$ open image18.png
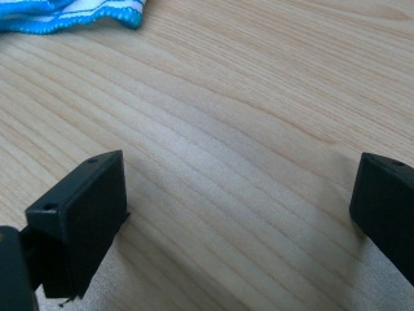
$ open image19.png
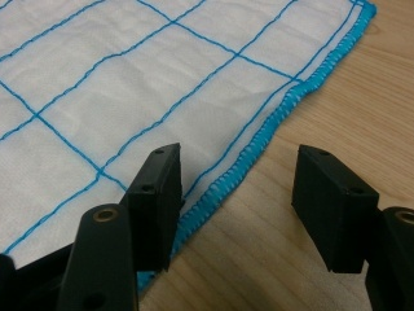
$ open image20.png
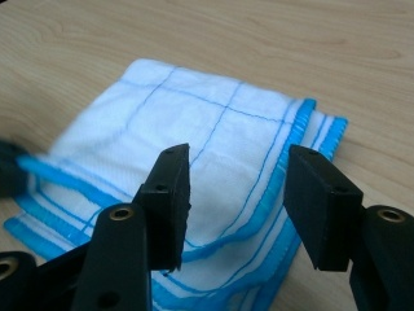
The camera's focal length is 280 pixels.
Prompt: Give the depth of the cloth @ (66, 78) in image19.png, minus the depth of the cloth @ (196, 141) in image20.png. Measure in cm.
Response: -2.6

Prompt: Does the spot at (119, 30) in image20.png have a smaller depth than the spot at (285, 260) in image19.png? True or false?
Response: False

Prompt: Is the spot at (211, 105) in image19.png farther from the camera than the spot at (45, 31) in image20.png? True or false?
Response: False

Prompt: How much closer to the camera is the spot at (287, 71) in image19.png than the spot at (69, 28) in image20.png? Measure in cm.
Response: 18.9

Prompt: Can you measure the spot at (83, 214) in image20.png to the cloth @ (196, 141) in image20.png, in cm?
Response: 7.6

